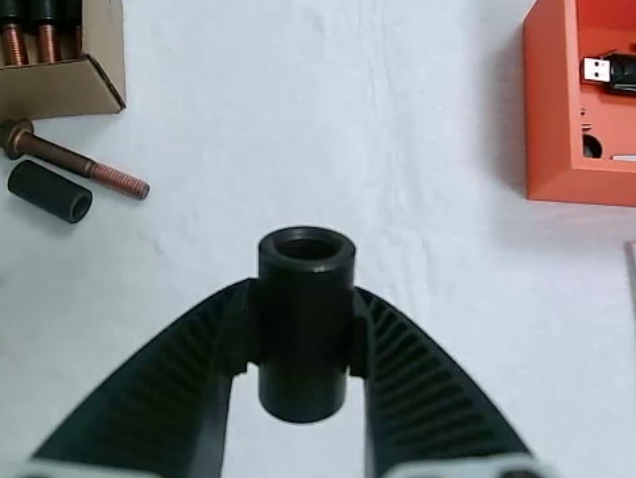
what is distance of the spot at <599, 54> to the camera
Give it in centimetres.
31.0 cm
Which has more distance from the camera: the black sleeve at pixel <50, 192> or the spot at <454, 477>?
the black sleeve at pixel <50, 192>
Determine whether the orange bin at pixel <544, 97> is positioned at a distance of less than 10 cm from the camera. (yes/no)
no
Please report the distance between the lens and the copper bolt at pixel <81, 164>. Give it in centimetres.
28.6 cm
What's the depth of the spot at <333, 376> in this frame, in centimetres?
13.8 cm
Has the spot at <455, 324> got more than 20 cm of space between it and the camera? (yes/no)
yes
